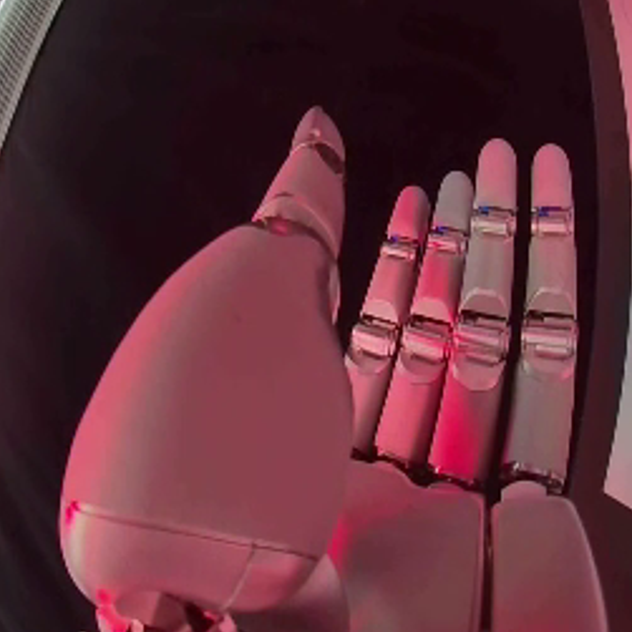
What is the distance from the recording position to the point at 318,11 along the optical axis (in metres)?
0.598

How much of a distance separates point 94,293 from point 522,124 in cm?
87.7

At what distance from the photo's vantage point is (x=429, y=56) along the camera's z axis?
0.544 meters

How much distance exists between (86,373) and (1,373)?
14.49 inches

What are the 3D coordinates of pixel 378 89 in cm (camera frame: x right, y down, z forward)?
(11.5, -32.0, 55.6)

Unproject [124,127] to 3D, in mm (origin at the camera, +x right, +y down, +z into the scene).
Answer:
(-443, -340, 673)

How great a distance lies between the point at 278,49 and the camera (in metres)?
0.607

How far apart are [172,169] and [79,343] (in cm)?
36.8

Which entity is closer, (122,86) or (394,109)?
(394,109)

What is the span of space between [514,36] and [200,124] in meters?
0.651

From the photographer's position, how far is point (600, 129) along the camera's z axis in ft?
0.768

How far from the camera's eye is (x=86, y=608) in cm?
60.2

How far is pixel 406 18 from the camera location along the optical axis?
0.561m

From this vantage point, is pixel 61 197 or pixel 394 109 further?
pixel 61 197

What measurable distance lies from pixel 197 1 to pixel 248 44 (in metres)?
0.219

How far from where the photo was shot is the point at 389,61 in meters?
0.558

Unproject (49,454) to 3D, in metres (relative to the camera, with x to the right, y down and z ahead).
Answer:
(-0.615, 0.281, 0.649)

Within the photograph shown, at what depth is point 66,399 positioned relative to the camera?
64.8cm

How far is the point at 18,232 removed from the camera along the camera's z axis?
0.727 m

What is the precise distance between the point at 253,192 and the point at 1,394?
32.48 inches

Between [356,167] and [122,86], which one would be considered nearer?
[356,167]
